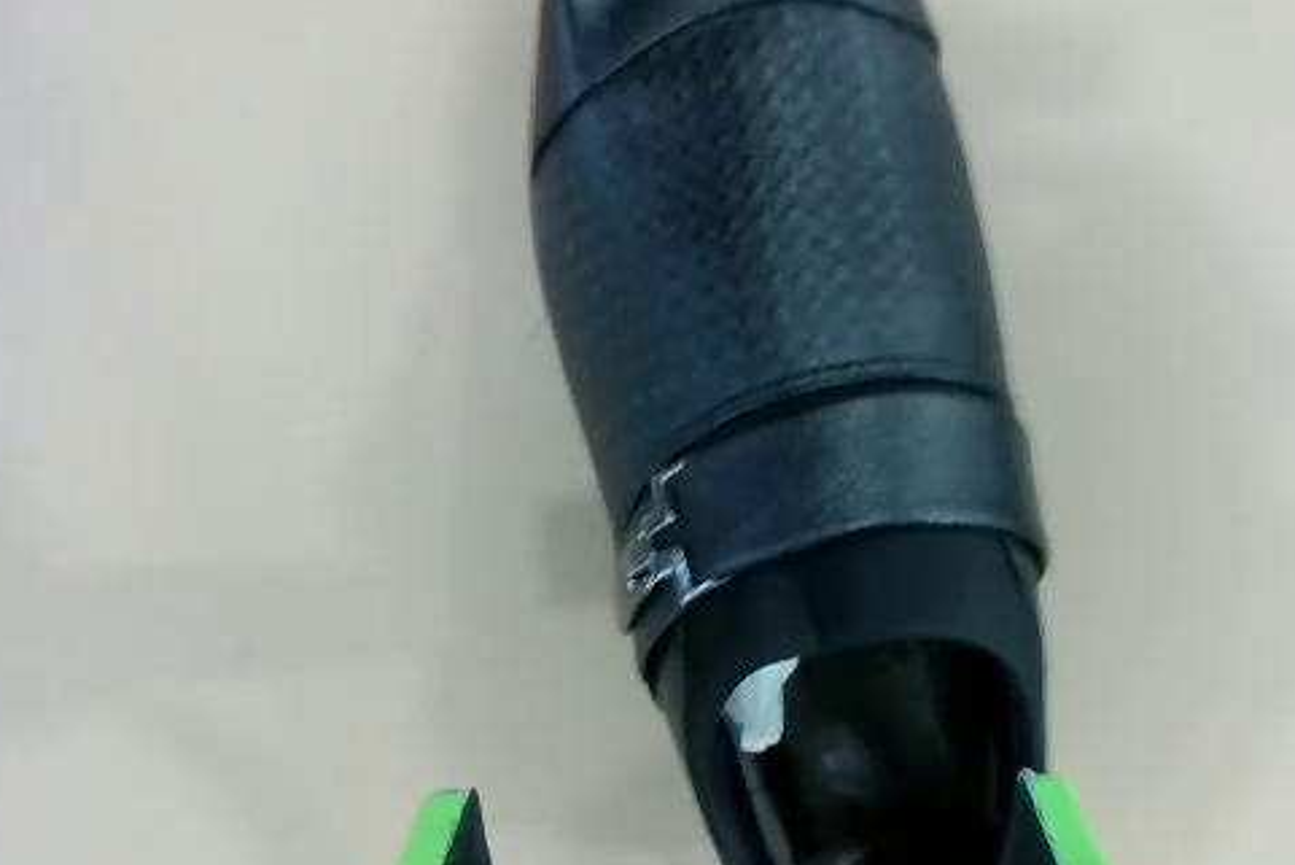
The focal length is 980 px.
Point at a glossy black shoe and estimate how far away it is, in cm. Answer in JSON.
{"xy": [755, 225], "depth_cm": 16.2}
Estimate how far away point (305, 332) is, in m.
0.218
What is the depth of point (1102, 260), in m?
0.222
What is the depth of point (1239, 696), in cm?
26.8
